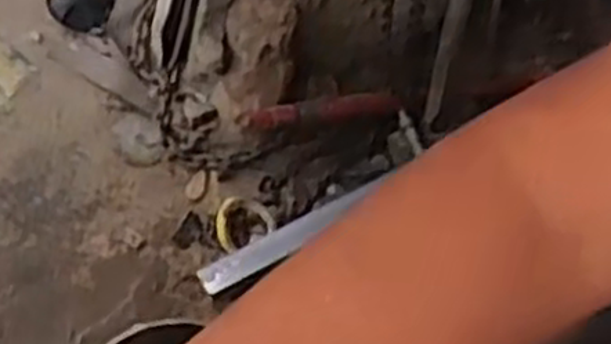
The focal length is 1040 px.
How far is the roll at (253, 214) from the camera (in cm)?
153.5
